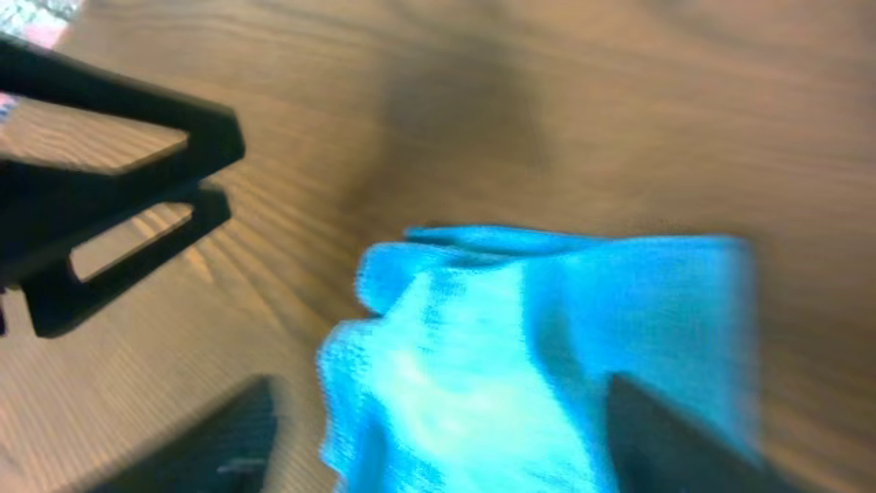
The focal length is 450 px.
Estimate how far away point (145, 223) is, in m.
0.354
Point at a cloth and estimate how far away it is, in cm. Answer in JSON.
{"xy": [522, 312], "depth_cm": 16.6}
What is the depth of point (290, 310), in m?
0.266
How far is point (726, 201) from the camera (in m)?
0.189
